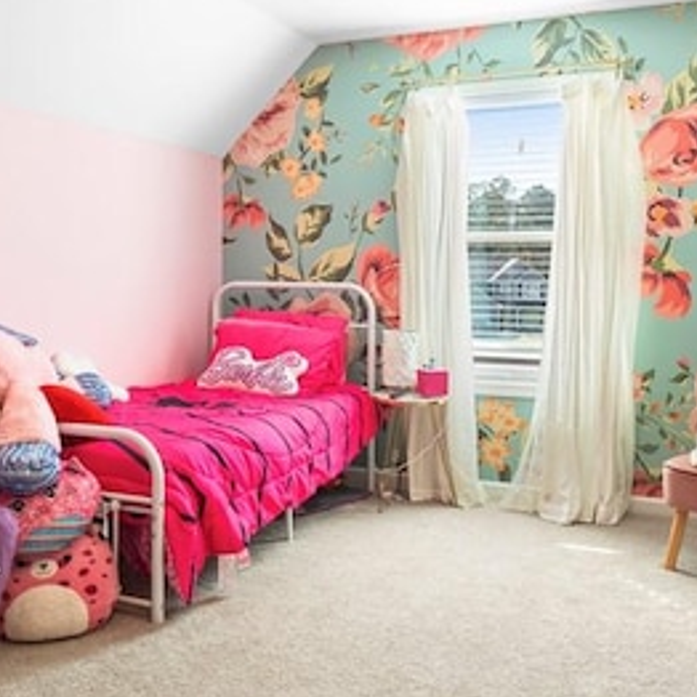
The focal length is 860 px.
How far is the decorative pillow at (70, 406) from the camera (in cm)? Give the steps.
Edges: (41, 387), (106, 422)
True size ≈ 25.5 cm
Size in the image = √((106 − 41)² + (422 − 387)²) = 74 px
Depth = focal length × true size ÷ size in the image = 860 × 25.5 ÷ 74 = 296.4 cm
